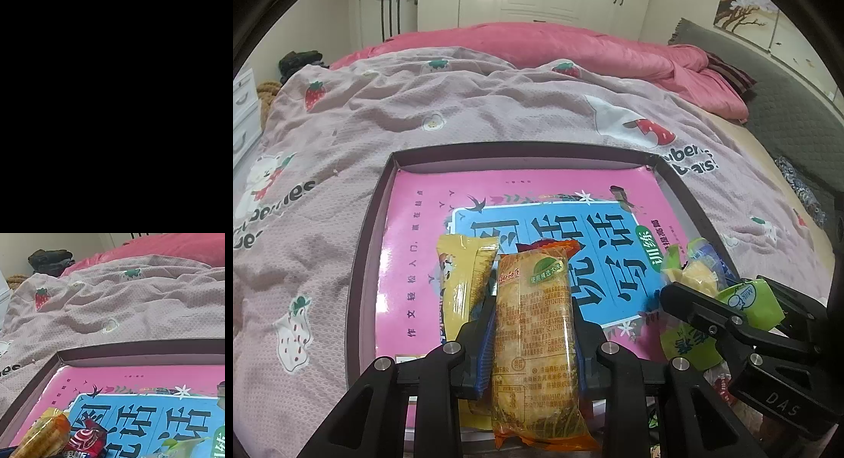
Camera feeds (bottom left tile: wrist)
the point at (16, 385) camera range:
13.7 inches
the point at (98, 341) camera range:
15.1 inches
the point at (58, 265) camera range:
81.1 inches
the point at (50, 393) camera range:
11.7 inches
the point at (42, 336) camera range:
17.6 inches
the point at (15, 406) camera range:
10.5 inches
